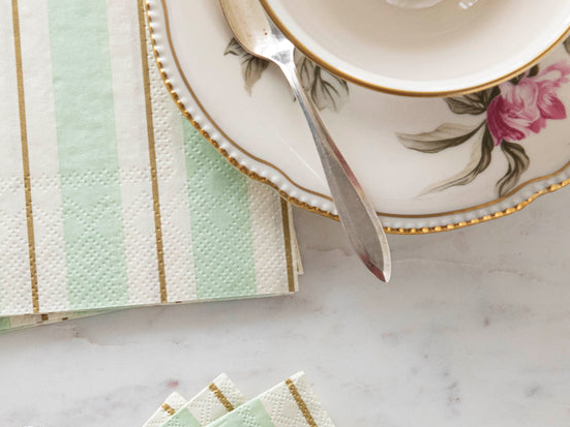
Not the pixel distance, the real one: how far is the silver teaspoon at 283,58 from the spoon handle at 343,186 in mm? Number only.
41
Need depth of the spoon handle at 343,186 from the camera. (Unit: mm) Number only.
476
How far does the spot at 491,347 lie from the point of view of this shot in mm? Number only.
504
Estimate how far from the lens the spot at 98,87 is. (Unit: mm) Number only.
495
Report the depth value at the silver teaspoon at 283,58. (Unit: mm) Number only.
479
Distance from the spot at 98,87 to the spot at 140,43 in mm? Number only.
18
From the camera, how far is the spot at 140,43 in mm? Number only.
496
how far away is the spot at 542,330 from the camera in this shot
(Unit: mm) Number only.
504
